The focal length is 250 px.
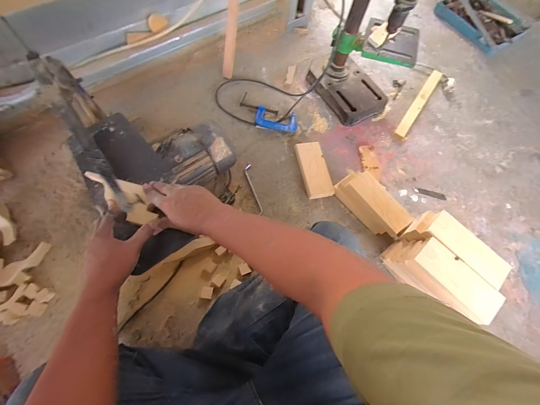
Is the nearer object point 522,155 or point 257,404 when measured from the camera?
point 257,404

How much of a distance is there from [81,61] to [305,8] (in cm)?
76.2

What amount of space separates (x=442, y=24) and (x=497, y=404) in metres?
1.392

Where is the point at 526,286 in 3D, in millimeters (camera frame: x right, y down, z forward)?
(698, 228, 689)

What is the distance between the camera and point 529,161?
84.4 centimetres

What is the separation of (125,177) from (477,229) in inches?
37.27

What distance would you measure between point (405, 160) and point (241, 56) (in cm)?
67.2

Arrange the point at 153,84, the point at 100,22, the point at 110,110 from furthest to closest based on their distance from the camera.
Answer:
1. the point at 153,84
2. the point at 110,110
3. the point at 100,22

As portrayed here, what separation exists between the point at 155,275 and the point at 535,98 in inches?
56.39

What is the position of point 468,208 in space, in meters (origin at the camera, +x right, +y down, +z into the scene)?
(0.602, 0.019, 0.770)

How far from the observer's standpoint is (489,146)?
2.807ft

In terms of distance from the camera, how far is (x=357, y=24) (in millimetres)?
717

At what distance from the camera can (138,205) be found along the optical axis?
0.472 m

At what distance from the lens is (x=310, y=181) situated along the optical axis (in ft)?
2.415

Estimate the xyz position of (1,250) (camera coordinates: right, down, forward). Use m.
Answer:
(-0.653, 0.117, 0.618)

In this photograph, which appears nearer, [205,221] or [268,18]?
[205,221]

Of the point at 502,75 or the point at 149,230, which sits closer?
the point at 149,230

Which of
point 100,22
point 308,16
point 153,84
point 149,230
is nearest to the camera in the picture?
point 149,230

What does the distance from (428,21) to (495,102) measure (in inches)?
17.15

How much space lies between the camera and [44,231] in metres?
0.644

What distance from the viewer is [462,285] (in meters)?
0.527

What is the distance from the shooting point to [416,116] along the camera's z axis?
2.824ft

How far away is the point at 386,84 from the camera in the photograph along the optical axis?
0.936 metres
